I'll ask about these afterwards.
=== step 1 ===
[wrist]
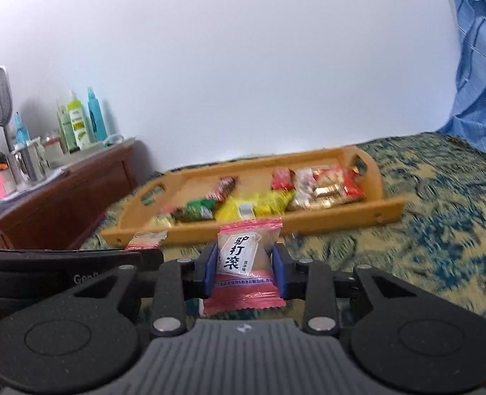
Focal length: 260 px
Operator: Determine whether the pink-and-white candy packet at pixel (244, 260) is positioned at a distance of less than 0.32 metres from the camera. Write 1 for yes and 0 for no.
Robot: 1
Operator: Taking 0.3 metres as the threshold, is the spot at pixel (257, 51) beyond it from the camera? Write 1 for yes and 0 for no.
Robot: 1
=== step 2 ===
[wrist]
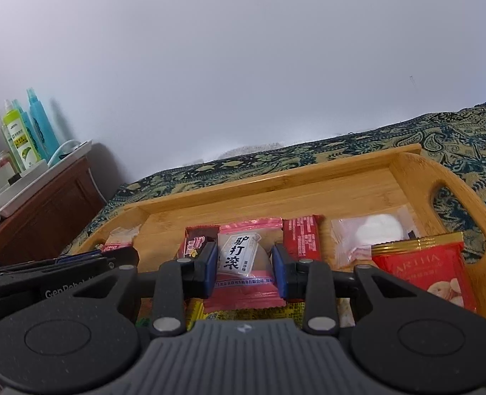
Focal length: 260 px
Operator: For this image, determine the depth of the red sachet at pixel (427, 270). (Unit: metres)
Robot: Maybe 0.105 metres.
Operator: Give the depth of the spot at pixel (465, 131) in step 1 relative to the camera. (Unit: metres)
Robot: 0.482 metres.
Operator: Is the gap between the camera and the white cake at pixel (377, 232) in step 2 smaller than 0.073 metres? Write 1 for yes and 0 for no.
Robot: 0
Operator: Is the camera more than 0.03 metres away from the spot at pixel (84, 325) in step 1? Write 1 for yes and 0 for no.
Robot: 1
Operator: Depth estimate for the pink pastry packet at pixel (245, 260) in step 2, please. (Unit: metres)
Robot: Depth: 0.136 metres.
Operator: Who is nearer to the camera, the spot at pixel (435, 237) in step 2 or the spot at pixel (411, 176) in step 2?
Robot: The spot at pixel (435, 237) in step 2.
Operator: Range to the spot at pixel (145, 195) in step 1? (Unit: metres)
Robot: 0.429 metres or so.
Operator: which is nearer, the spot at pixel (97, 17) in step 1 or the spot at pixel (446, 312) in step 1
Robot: It's the spot at pixel (446, 312) in step 1.
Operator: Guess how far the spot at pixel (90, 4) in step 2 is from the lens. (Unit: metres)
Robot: I'd estimate 0.380 metres.
